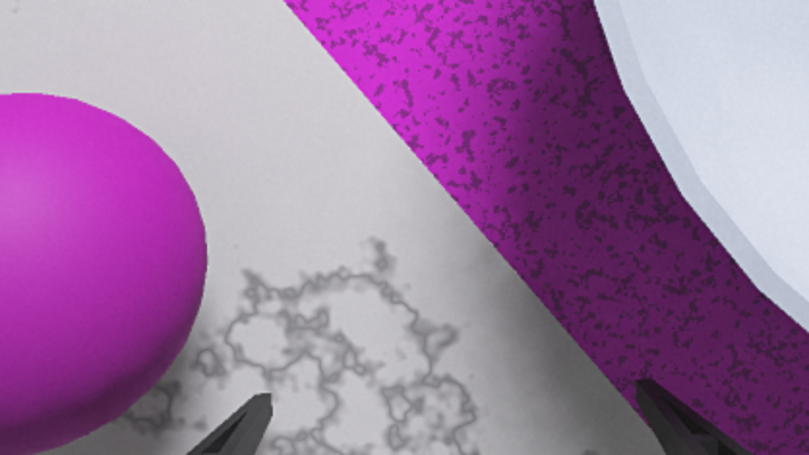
For the fingers to line up with the ball, the hand should shift 5.8 cm left.
From the current fingertip position, the spot at (515, 132) is reached by moving 1.2 cm right, 5.1 cm up and 0.6 cm forward.
Along where the gripper points, the separation between its tips and the spot at (374, 148) is 0.5 cm.
Relative to the gripper, the spot at (374, 148) is on the left.
The distance between the camera and the ball comes out to 9.6 cm.
